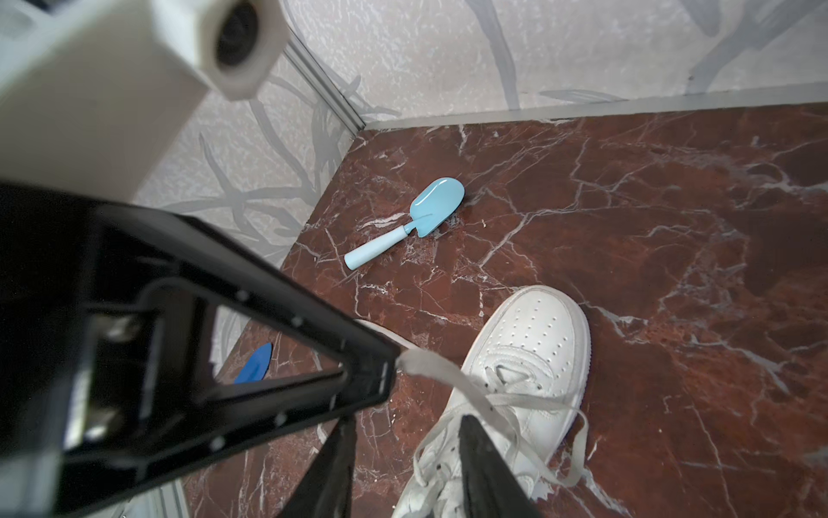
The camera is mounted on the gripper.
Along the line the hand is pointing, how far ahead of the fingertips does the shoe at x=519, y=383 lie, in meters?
0.087m.
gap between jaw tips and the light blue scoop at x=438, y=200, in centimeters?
35.1cm.
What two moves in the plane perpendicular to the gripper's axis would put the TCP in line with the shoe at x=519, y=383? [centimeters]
Right: 8.4cm / down: 8.0cm.
